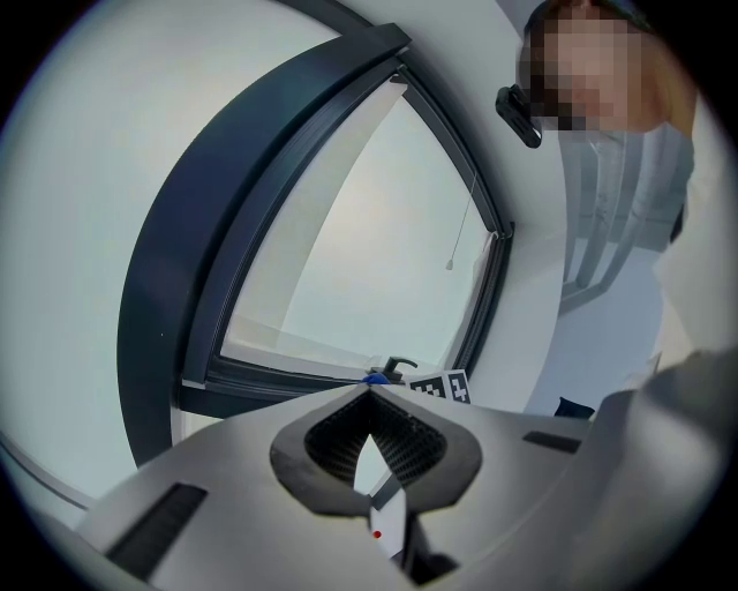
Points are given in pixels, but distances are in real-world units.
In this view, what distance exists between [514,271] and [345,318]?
0.786m

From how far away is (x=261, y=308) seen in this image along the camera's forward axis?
0.890 ft

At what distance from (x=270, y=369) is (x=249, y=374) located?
33 mm

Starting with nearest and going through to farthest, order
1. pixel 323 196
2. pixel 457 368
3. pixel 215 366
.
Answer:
pixel 215 366, pixel 323 196, pixel 457 368

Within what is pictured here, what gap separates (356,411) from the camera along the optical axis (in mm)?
86

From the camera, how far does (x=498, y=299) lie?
673mm

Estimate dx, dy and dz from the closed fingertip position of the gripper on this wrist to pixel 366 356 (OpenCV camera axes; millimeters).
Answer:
(-11, 99, 319)

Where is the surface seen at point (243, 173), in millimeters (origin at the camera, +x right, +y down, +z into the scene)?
(-129, -128, 137)

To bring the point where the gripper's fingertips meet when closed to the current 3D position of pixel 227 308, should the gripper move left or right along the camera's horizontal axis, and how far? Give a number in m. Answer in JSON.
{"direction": "left", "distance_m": 0.193}

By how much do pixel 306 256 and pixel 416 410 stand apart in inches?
11.53

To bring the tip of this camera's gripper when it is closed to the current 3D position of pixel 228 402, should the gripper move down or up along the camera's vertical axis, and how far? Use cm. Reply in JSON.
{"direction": "down", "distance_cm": 10.2}

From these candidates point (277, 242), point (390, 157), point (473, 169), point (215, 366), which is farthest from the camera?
point (473, 169)

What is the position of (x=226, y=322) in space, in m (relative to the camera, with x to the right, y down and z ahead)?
(-0.194, 0.036, 0.201)

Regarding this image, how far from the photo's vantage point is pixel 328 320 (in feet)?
1.151

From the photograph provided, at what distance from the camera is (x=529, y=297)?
0.569 meters

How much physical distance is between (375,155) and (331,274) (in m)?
0.289

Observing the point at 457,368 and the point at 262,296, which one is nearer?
the point at 262,296

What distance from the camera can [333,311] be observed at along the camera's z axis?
0.355m

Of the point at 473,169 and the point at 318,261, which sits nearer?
the point at 318,261

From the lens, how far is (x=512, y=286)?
64.1 cm

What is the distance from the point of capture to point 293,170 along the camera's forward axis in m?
0.186

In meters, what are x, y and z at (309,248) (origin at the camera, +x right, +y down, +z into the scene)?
(-0.105, -0.086, 0.301)

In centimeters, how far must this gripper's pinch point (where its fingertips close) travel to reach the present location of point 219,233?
21.0

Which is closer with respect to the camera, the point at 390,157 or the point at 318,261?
the point at 318,261

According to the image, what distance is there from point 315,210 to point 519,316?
0.809 metres

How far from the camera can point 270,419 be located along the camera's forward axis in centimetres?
6.2

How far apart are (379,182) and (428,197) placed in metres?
0.175
